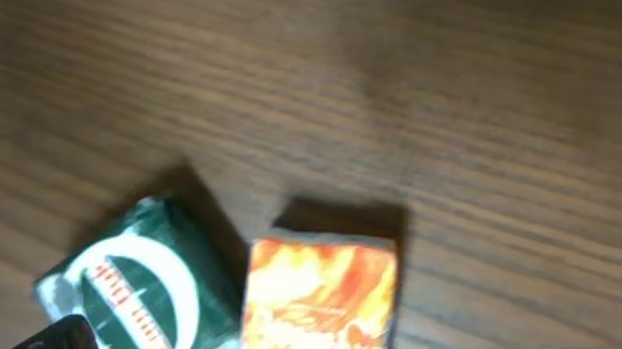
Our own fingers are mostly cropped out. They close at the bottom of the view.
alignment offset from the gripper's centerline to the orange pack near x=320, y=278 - Left by 1.1 cm, down by 4.8 cm.
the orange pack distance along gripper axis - 8.1 cm.
